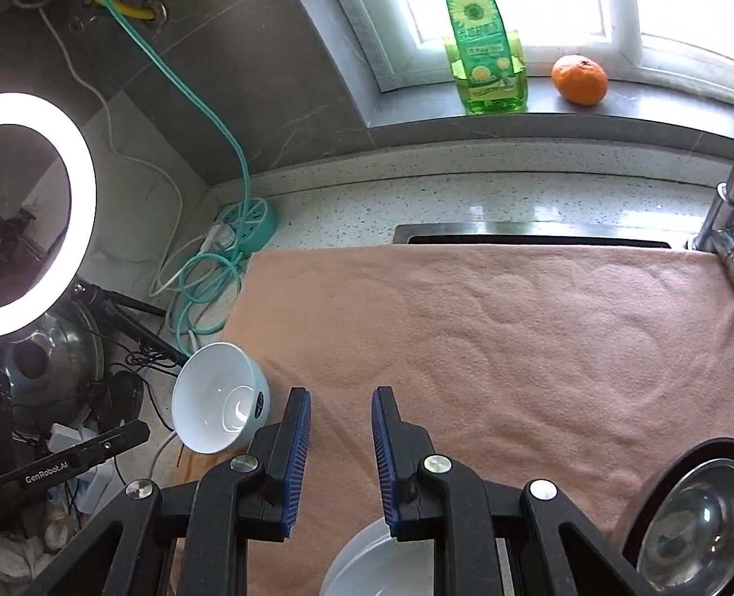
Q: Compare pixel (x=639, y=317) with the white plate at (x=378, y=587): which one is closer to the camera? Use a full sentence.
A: Between the white plate at (x=378, y=587) and pixel (x=639, y=317), the nearer to the camera turns out to be the white plate at (x=378, y=587).
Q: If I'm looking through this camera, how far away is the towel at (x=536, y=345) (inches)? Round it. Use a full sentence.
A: Measured from the camera, the towel at (x=536, y=345) is 11 in away.
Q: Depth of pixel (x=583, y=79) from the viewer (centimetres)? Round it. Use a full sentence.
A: Along the camera's viewing axis, pixel (x=583, y=79) is 29 cm out.
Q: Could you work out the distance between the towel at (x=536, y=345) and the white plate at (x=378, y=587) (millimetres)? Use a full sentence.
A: Between the towel at (x=536, y=345) and the white plate at (x=378, y=587), the distance is 233 mm.
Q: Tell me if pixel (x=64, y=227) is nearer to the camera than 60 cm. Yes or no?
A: Yes
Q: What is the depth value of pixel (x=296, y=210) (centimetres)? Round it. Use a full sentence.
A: The estimated depth of pixel (x=296, y=210) from the camera is 54 cm.
